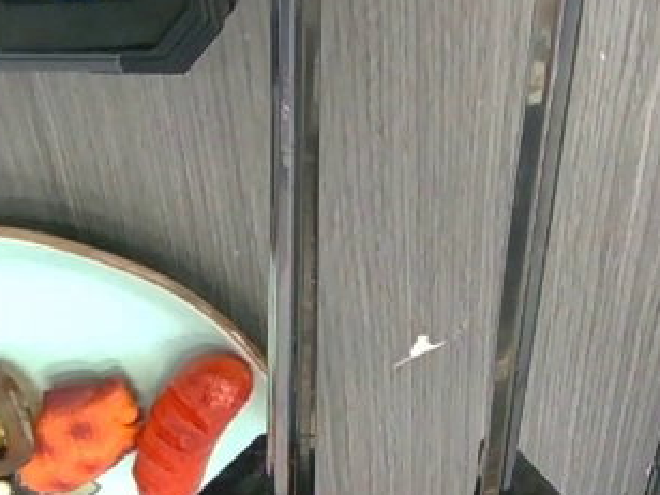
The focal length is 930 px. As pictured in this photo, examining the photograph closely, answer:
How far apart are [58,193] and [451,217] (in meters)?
0.137

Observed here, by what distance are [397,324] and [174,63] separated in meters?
0.146

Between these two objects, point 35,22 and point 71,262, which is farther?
point 71,262

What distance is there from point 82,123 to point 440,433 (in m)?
0.185

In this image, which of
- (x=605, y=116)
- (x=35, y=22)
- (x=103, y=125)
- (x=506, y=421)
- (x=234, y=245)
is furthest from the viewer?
(x=234, y=245)

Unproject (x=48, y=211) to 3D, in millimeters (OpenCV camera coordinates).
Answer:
(-99, -12, 339)

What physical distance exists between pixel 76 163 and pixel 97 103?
0.99 inches

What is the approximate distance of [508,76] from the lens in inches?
11.46

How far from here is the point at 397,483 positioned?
1.317 feet

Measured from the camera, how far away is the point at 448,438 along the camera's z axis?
38.3cm

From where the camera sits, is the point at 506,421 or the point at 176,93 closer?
the point at 506,421

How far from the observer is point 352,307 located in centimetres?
34.9

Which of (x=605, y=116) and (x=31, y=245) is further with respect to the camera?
(x=31, y=245)

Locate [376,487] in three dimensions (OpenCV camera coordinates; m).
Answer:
(0.021, 0.107, 0.405)

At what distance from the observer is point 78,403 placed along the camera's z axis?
362 mm

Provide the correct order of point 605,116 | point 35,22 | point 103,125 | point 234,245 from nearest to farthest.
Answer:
point 35,22 → point 605,116 → point 103,125 → point 234,245

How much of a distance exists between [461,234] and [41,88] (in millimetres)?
147

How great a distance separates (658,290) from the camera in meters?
0.329

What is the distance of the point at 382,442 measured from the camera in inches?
15.29

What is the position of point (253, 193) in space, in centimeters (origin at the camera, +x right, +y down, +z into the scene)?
(-2.6, -1.8, 32.6)

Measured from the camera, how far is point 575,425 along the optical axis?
371 mm

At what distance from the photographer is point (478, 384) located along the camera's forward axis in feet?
1.193

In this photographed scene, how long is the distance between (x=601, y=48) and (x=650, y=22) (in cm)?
1.6
